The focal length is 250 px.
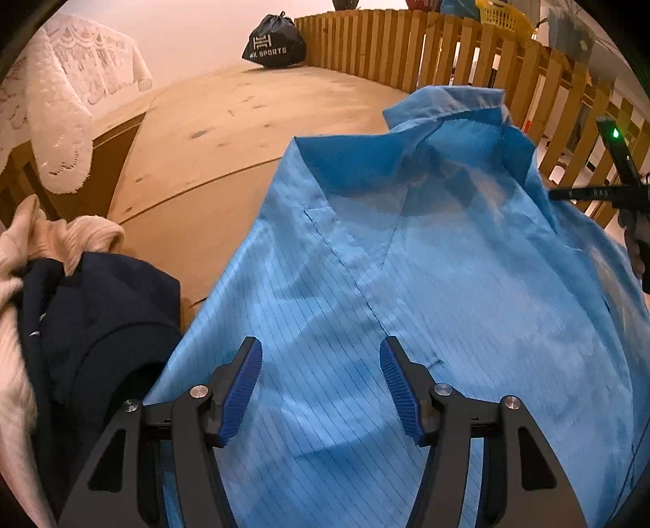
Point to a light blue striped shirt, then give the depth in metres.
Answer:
[427, 284], 0.161 metres

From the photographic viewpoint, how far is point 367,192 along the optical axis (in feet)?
0.709

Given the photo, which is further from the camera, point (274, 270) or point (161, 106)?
point (161, 106)

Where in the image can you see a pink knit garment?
[49,240]

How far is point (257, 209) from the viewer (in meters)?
0.205

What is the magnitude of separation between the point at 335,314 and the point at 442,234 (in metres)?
0.118

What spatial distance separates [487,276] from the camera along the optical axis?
0.165 m

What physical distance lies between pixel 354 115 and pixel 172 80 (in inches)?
50.48

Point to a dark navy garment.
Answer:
(94, 325)

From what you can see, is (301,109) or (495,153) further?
(301,109)

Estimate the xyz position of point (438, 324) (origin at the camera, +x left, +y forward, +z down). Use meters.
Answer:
(-0.075, 0.144, 0.033)

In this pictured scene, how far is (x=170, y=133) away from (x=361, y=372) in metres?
0.475

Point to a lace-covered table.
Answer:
[61,110]

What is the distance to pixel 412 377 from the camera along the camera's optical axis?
0.080 metres

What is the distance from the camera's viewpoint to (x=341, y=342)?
0.135m

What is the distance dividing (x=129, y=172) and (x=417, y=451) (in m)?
0.450

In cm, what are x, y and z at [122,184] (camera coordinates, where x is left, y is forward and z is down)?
(27.8, 25.5, -12.3)

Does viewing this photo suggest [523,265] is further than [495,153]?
No

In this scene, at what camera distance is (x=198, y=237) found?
0.187 m

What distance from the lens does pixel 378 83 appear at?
0.548m

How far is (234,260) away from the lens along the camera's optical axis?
15.3cm
